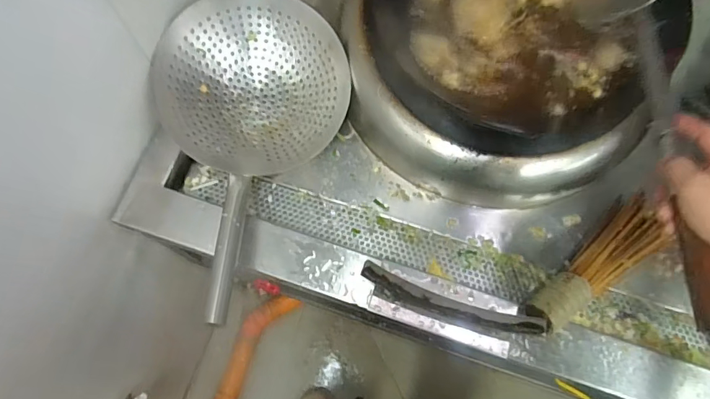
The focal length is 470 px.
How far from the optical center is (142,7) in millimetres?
681

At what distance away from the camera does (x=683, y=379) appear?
661 mm

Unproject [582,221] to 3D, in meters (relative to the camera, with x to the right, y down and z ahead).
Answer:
(0.383, 0.037, 0.785)

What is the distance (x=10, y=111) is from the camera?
22.48 inches

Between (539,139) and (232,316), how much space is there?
111.6 cm

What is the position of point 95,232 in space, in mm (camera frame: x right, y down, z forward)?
(-397, 50, 715)

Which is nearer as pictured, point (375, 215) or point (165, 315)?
point (375, 215)

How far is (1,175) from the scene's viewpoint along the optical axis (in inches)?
22.25

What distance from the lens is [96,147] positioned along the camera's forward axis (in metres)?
0.686

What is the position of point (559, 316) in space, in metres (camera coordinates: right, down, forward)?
(0.276, 0.157, 0.630)

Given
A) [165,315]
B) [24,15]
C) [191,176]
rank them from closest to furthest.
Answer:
1. [24,15]
2. [191,176]
3. [165,315]

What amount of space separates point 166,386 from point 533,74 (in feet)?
3.616

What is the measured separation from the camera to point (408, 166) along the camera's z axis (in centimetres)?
76.8

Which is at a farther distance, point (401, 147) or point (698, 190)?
point (401, 147)

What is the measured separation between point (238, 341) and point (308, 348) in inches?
8.54

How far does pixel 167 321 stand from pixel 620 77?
39.53 inches

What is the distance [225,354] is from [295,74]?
0.985 m

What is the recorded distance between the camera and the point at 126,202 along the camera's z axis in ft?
2.382

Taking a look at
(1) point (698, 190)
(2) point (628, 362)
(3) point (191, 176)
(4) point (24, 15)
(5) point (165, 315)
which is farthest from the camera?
(5) point (165, 315)

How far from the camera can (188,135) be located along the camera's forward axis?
2.372 feet

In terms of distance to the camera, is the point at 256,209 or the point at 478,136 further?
the point at 256,209

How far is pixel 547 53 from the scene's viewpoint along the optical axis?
0.695 metres

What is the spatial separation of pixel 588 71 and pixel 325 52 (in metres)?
0.401
